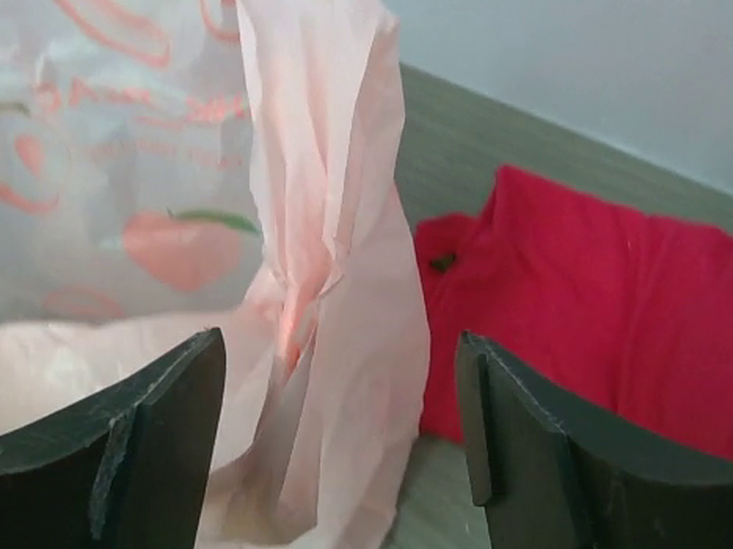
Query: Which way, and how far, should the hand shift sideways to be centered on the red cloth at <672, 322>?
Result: 17.1cm right.
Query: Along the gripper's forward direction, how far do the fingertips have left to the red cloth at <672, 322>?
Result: 10.8cm.
